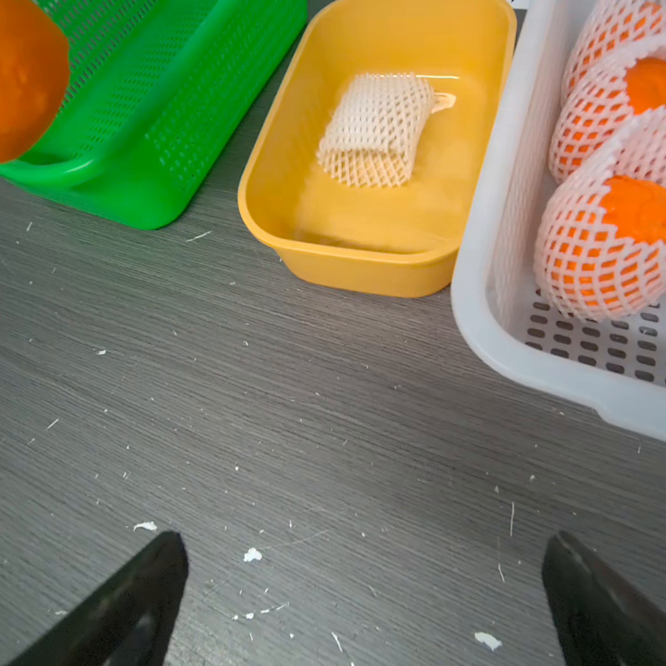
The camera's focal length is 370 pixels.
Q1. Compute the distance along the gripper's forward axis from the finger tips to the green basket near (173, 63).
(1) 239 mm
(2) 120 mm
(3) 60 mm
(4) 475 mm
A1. (1) 239 mm

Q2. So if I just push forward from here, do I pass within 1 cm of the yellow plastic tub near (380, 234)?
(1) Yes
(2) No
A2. (2) No

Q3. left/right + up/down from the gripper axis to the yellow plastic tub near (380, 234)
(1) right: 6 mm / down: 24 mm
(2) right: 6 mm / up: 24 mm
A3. (2) right: 6 mm / up: 24 mm

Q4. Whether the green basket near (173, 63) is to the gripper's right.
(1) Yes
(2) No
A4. (2) No

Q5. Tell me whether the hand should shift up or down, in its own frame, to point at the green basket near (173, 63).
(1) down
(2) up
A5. (2) up

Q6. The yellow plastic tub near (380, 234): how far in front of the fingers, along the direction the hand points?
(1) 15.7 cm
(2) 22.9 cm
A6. (2) 22.9 cm

